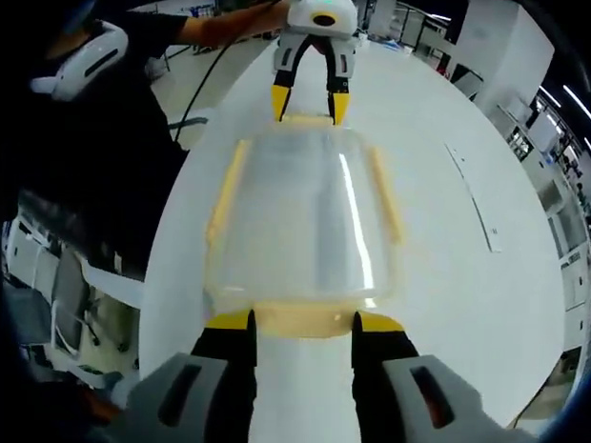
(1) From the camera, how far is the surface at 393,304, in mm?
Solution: 210 mm, roughly.
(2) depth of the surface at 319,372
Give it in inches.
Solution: 6.8 in or so.
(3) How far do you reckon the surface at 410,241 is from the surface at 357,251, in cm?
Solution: The distance is about 10.1 cm.
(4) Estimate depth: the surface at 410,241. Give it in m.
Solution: About 0.251 m from the camera.
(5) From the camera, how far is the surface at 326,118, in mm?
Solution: That's 229 mm.
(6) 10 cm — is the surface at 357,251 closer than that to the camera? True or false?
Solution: False.
